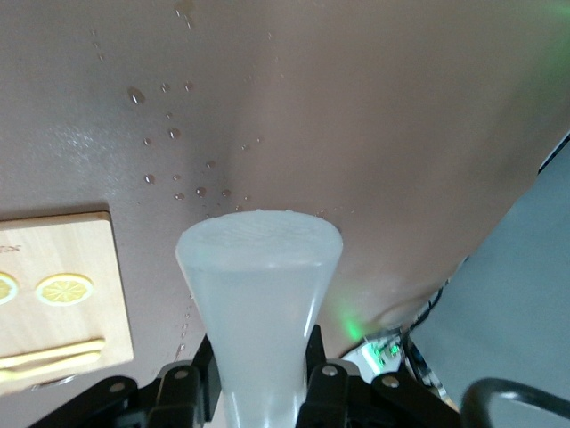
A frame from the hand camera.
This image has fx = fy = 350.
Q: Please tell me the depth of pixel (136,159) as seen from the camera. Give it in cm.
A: 35.7 cm.
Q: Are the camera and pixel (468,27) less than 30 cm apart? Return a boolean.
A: False
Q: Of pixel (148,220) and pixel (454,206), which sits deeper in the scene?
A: Pixel (454,206).
